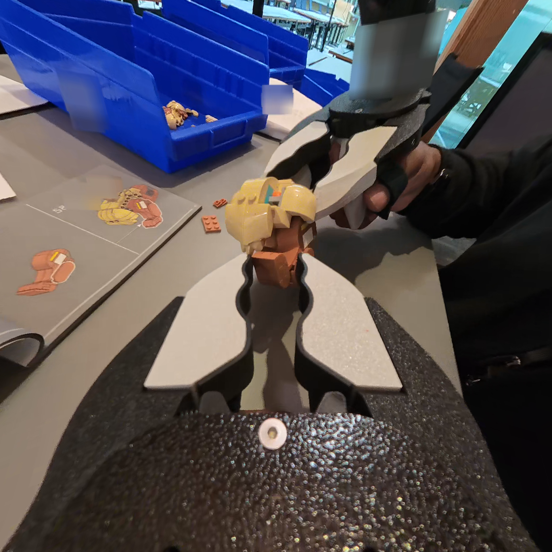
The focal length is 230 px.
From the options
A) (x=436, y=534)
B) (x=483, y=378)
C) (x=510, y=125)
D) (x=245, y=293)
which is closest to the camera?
(x=436, y=534)

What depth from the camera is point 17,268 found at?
0.565ft

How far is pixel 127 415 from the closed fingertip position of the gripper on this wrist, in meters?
0.104

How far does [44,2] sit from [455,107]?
5.203 meters

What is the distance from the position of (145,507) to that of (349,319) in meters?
0.069

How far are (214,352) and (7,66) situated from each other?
617mm

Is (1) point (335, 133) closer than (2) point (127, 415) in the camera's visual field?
No

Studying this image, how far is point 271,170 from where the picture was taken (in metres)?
0.176

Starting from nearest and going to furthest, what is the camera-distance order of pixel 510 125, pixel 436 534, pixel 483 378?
1. pixel 436 534
2. pixel 483 378
3. pixel 510 125

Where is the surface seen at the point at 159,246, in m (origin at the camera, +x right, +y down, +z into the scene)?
(-0.110, -0.028, 0.219)

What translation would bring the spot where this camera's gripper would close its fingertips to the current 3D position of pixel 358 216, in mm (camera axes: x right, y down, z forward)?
(68, -38, 47)

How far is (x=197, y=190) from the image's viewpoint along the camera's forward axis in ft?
0.945

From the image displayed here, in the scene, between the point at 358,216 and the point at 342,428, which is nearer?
the point at 342,428

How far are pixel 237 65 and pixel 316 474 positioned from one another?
483mm

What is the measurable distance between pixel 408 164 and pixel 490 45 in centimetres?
158.2

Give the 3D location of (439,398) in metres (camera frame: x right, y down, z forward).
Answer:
(0.042, 0.032, 0.060)

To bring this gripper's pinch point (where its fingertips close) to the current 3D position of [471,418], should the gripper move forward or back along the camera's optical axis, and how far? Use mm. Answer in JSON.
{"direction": "back", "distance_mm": 87}

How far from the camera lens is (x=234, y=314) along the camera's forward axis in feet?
0.277

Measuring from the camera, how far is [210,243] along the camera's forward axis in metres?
0.239

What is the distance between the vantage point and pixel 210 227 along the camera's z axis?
0.812 feet

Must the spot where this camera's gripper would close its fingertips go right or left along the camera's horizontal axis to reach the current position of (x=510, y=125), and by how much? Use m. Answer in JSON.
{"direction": "right", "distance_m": 0.636}

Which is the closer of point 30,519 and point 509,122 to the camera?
point 30,519

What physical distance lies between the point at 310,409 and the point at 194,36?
53.1cm

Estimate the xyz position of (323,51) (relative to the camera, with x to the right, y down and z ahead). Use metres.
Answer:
(0.731, -3.480, 3.582)

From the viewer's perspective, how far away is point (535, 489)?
0.467 ft

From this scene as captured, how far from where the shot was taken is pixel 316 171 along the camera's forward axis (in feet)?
0.704

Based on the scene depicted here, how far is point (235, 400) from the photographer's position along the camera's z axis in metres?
0.156
